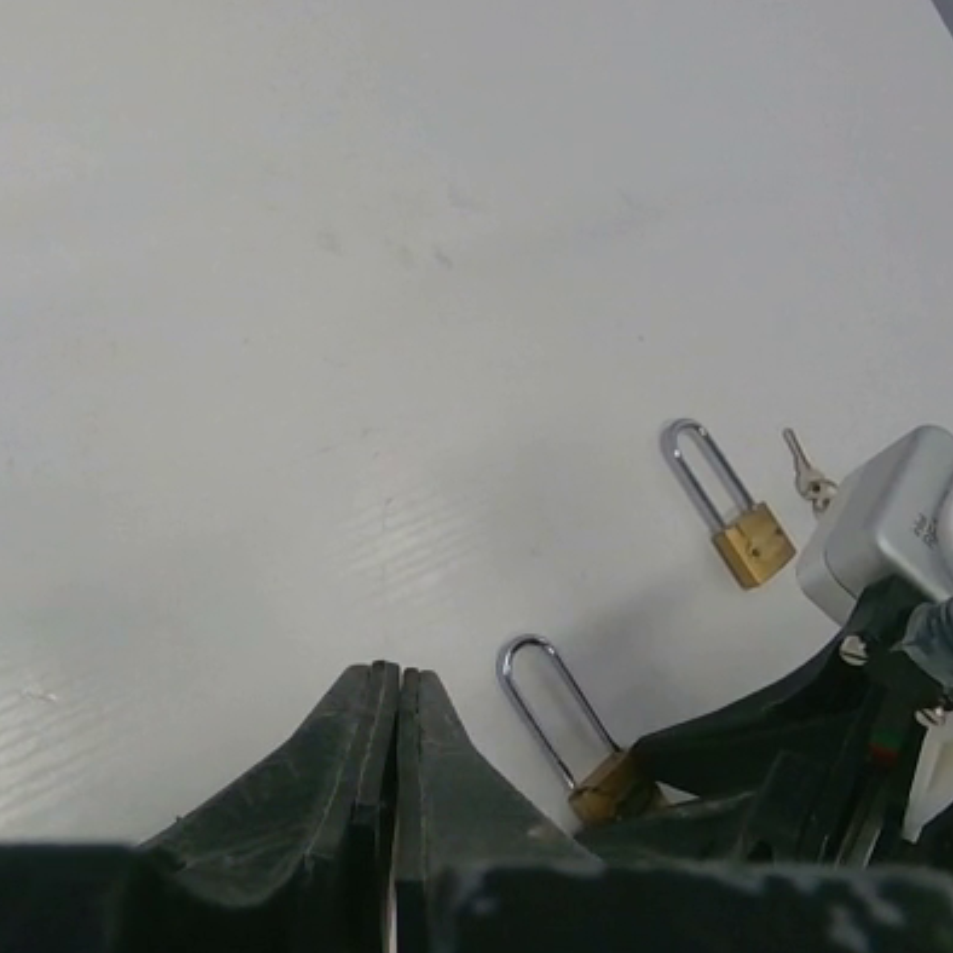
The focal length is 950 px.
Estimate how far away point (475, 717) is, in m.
0.316
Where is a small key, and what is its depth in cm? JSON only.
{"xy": [809, 484], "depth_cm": 42.1}
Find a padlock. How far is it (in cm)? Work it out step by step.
Pixel: (753, 545)
Edges: (675, 421), (772, 574)
Span in pixels = sqrt((772 - 675)^2 + (574 - 421)^2) = 181 px
Physical span: about 7.4 cm
Depth = focal length * physical span / span in pixels = 950 * 7.4 / 181 = 38.8 cm
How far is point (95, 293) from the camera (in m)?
0.296
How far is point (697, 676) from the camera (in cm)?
36.3
